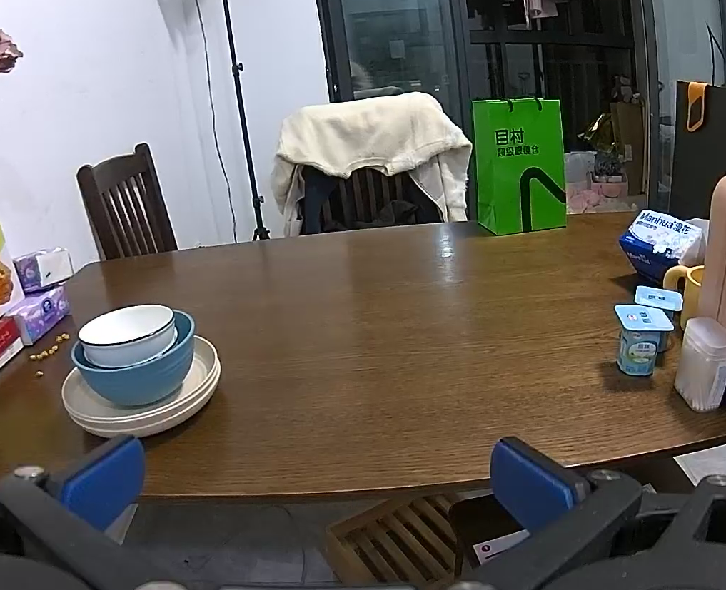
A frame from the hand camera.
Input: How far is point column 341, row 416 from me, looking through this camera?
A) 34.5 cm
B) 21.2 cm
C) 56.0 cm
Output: C
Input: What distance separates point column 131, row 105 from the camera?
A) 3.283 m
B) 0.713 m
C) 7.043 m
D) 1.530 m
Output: D
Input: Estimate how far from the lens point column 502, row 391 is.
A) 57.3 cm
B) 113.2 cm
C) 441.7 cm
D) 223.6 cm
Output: A
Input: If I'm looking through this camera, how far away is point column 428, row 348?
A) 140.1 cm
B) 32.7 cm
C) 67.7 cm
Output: C
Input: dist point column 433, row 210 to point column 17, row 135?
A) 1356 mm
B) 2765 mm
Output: A
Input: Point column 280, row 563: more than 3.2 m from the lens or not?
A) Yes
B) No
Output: B
